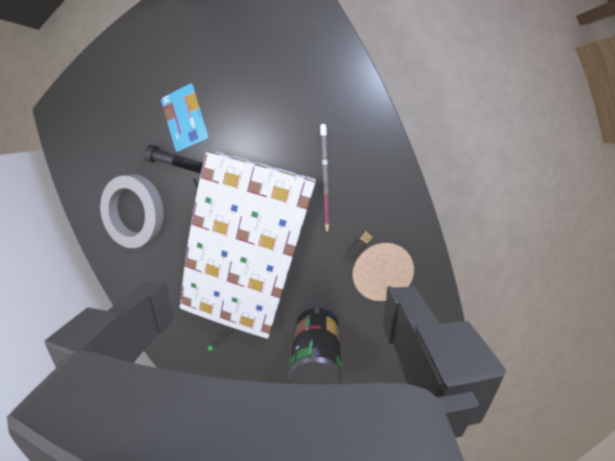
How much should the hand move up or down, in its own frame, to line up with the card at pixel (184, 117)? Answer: 13.0 cm up
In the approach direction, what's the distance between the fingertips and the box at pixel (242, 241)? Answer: about 22.6 cm
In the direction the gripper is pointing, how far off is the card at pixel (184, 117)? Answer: about 26.4 cm
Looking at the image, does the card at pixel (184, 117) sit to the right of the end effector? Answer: no
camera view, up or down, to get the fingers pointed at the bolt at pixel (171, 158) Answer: up
